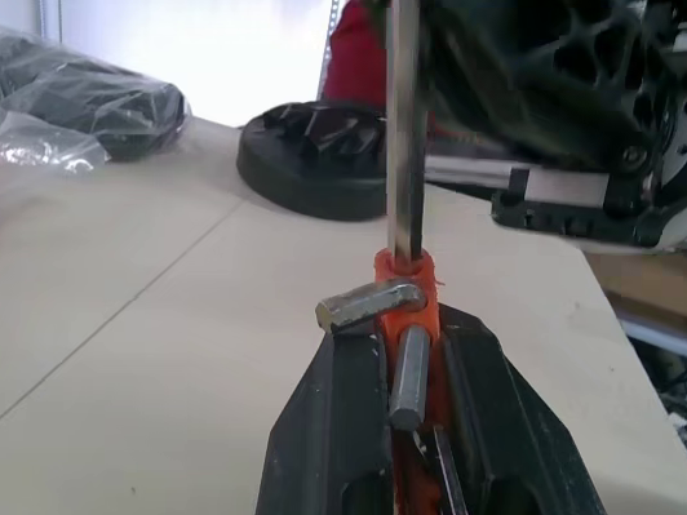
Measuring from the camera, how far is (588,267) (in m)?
0.584

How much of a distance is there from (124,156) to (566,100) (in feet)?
1.654

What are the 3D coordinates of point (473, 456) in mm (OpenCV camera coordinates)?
(16, 24, 61)

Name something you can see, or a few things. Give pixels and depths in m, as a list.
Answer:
- hex key holder (406, 306): 0.079 m

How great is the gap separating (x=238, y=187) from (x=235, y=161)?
0.080 m

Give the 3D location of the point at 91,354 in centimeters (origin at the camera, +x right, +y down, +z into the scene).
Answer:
(-14.0, 5.4, 28.3)

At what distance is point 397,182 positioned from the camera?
0.263ft

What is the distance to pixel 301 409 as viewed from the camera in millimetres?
65

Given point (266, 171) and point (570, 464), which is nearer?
point (570, 464)

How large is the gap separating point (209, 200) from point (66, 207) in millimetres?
125

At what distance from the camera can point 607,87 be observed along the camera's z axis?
83 mm

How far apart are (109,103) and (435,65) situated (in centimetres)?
46.9

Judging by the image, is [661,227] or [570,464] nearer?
[570,464]

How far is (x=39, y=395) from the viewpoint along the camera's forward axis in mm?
251

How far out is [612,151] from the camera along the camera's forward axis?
0.099 m

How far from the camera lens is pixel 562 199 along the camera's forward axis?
112 mm

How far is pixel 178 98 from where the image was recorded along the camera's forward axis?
1.856ft

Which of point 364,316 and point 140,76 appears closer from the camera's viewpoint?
point 364,316
